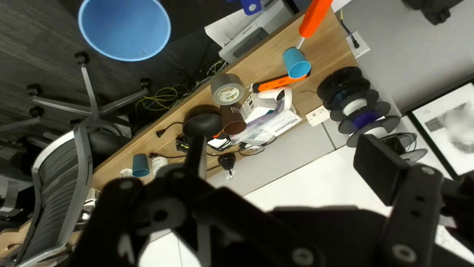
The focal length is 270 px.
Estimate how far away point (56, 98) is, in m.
1.78
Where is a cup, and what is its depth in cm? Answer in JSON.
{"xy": [124, 29], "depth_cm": 34.5}
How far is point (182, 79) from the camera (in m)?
1.92
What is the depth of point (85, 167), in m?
1.25
